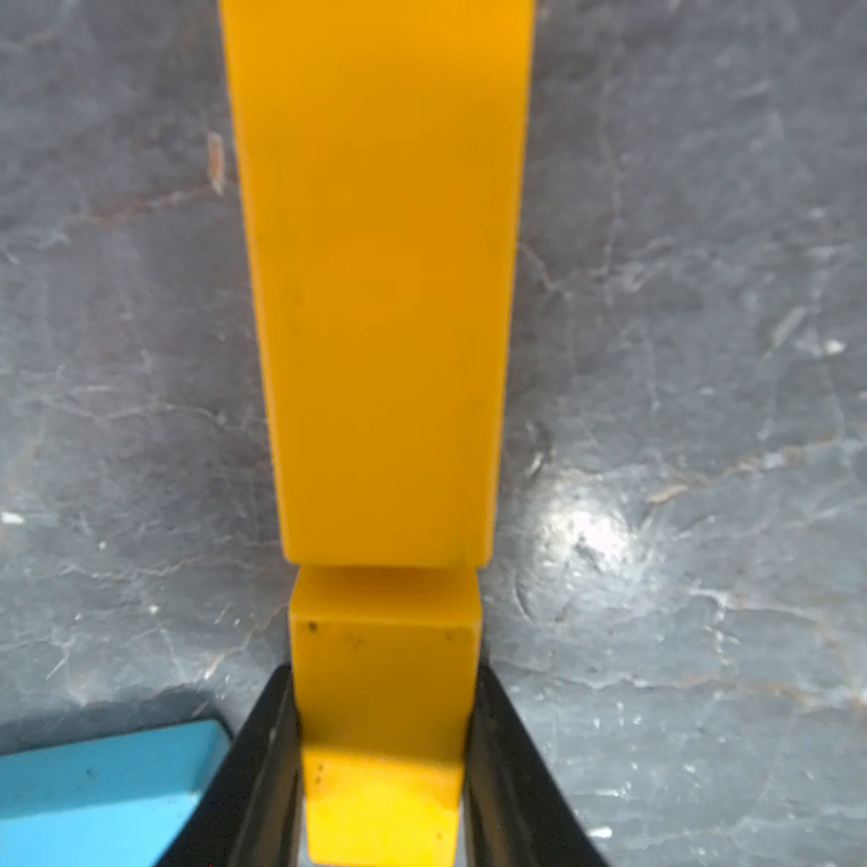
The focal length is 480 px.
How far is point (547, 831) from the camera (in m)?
0.059
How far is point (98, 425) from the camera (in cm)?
7.8
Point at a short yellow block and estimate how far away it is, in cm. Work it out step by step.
Position in the image: (382, 645)
Edge pixels: (300, 716), (467, 718)
Apparent size = sqrt((467 - 300)**2 + (718 - 716)**2) = 167 px
True size ~ 2.8 cm
Depth = focal length * true size / apparent size = 480 * 2.8 / 167 = 8.0 cm
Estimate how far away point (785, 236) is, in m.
0.062
